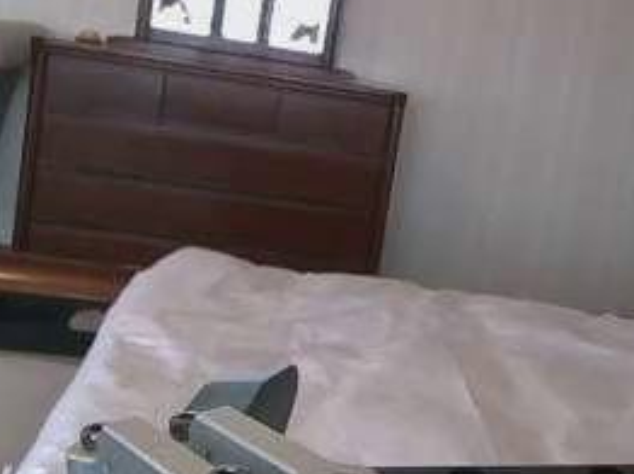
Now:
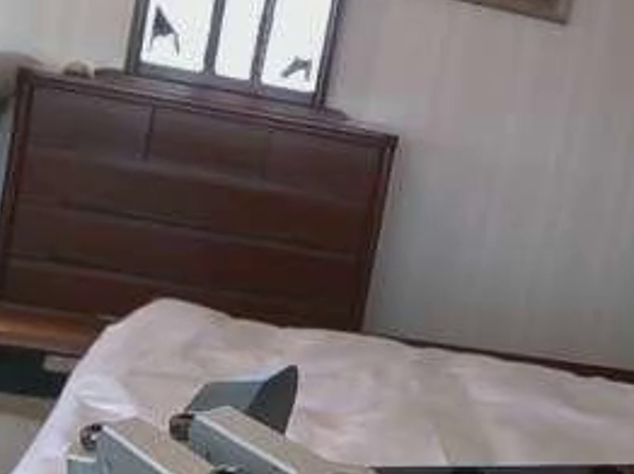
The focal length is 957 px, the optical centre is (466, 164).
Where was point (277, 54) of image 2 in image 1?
[283, 18]
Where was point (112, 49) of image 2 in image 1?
[123, 16]
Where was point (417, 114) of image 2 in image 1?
[424, 72]
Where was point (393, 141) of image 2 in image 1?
[401, 99]
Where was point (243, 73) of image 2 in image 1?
[250, 37]
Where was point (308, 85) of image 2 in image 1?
[316, 47]
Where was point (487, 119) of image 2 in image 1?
[494, 76]
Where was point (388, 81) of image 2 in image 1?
[395, 40]
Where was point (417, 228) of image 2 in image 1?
[428, 185]
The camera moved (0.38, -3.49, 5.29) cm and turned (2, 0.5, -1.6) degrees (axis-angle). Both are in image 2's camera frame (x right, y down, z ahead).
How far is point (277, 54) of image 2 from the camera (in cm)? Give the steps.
Match in image 1: (283, 18)
Lens distortion: small
Corrected for the turn = (283, 18) rotated by (-2, -0.5, 1.6) degrees = (279, 47)
Shift in y = 47 − 54 = -7 px, too small to triangulate
Depth by eye ≈ 342.4 cm
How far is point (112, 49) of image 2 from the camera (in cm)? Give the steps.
Match in image 1: (123, 16)
Lens distortion: small
Corrected for the turn = (123, 16) rotated by (-2, -0.5, 1.6) degrees = (119, 40)
Shift in y = 40 − 49 = -9 px, too small to triangulate
Depth by eye ≈ 334.6 cm
